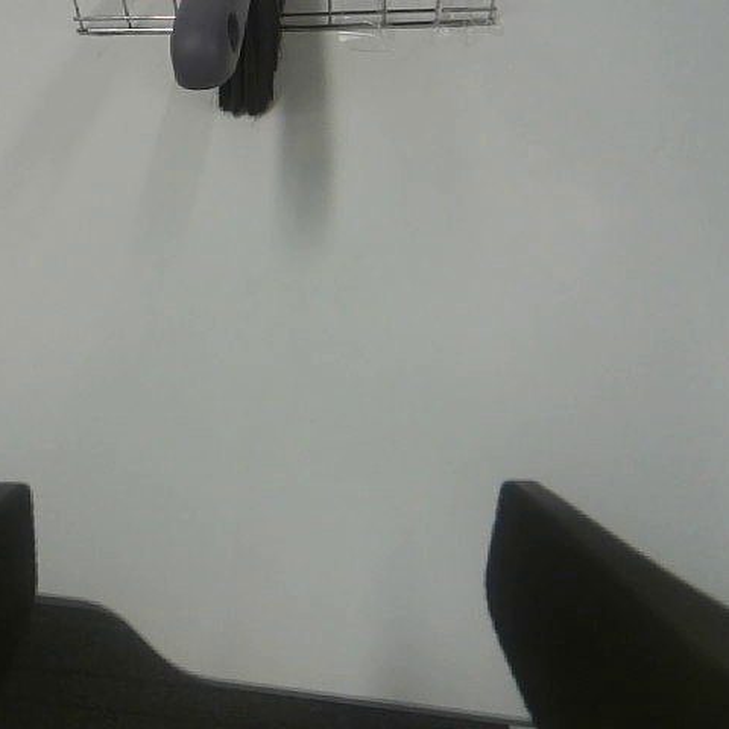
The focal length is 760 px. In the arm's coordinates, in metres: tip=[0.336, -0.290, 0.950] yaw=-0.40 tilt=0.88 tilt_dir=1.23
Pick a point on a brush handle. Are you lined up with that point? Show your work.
Brush handle: at (208, 26)
Going straight down, the gripper lands at: (285, 681)
Offset right in the image ≈ -0.027 m
Offset up in the image ≈ 0.252 m
Image right, in the arm's axes = (cos(yaw), sin(yaw)) = (cos(-0.40), sin(-0.40)) = (0.921, -0.389)
Image up, in the arm's axes = (-sin(yaw), cos(yaw)) = (0.389, 0.921)
Move = offset right × image right + offset up × image up = -0.027 × (0.921, -0.389) + 0.252 × (0.389, 0.921) = (0.073, 0.243) m
Goal = tip + move = (0.336, -0.290) + (0.073, 0.243) = (0.409, -0.047) m
Length of the move = √(0.073² + 0.243²) = 0.254 m
Lined up (within 0.02 m)? 0.254 ≥ 0.02, so no
